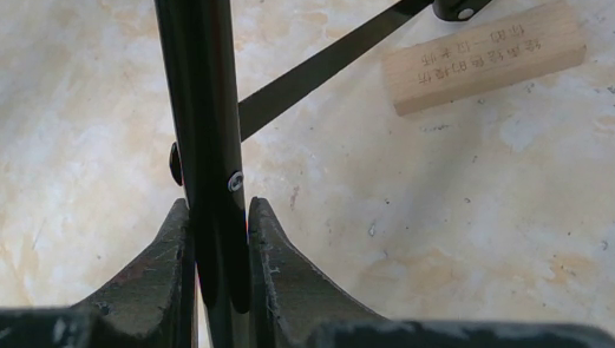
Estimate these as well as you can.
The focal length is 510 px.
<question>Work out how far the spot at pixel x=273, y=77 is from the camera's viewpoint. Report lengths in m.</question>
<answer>0.262 metres</answer>
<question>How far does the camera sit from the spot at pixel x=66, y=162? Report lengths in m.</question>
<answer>0.293 metres</answer>
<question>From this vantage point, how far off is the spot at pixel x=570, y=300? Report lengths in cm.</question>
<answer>19.7 centimetres</answer>
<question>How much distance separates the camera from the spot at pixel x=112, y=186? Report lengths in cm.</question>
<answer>27.7 centimetres</answer>
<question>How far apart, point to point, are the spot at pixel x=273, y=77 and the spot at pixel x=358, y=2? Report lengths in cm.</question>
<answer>5.7 centimetres</answer>
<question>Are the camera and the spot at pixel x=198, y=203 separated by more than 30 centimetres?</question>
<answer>No</answer>
